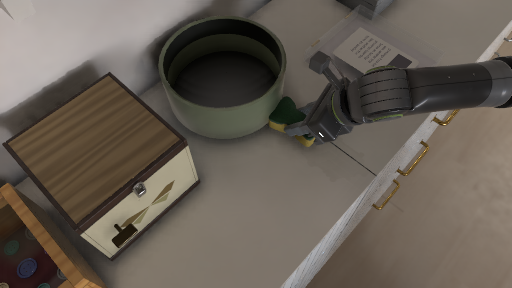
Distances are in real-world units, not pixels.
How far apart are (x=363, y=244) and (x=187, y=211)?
1126 millimetres

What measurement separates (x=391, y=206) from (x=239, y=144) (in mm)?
1163

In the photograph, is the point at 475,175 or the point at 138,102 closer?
the point at 138,102

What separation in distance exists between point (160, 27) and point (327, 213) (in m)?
0.46

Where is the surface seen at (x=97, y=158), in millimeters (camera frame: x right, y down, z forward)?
(-225, 21, 541)

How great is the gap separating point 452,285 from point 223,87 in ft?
4.24

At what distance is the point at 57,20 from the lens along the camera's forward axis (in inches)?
22.18

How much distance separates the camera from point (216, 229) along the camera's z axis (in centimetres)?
64.2

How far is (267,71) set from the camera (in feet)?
2.64

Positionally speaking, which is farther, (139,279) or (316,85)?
(316,85)

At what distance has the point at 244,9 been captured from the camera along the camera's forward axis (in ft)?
2.93

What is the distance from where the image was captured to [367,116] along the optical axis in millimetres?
547

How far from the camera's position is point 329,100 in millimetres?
606

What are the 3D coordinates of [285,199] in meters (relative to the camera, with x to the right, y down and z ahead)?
(0.052, 0.097, 0.670)

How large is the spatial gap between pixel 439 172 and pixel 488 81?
132.4 cm

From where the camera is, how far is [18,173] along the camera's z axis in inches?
26.93

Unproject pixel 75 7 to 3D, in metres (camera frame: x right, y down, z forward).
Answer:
(-0.271, -0.205, 0.572)

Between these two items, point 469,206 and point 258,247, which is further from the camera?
point 469,206

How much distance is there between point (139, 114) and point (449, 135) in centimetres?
169.8

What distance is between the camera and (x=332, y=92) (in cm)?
61.1

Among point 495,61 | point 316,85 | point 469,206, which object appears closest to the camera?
point 495,61

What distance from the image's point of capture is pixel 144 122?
1.877ft

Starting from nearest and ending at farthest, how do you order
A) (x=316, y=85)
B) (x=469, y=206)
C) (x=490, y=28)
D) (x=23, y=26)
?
(x=23, y=26)
(x=316, y=85)
(x=490, y=28)
(x=469, y=206)
